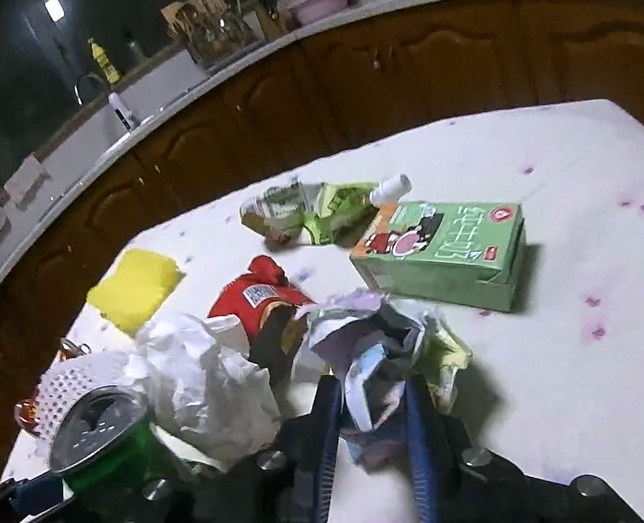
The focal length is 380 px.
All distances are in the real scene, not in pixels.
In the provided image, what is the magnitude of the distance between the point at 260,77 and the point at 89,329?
1.141m

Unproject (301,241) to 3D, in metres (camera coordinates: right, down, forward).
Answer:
(-0.017, -0.016, 0.302)

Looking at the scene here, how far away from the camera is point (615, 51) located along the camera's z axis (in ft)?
1.422

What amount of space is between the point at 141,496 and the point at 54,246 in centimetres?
137.4

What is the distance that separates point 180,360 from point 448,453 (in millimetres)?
102

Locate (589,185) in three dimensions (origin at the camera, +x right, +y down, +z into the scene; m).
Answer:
(0.167, -0.052, 0.195)

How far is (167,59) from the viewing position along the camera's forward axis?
1.482 m

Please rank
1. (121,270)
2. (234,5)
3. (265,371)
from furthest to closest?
(234,5)
(121,270)
(265,371)

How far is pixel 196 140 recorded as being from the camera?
1.239m

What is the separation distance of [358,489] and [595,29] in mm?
736

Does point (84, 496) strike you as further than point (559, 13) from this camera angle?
No

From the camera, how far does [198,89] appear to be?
3.903 feet

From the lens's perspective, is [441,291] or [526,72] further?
[526,72]

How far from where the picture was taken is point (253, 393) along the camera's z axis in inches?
5.77

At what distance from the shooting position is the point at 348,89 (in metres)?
1.214

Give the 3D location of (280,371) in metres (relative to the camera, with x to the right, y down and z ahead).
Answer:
(-0.025, 0.063, 0.215)

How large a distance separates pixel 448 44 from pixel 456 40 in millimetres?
28

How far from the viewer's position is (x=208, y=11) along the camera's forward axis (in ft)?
4.421

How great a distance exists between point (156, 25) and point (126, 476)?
1.973 meters

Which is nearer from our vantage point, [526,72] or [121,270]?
[121,270]

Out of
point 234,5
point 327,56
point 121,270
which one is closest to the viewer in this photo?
point 121,270

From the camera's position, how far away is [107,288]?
40.0 centimetres

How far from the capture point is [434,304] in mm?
196
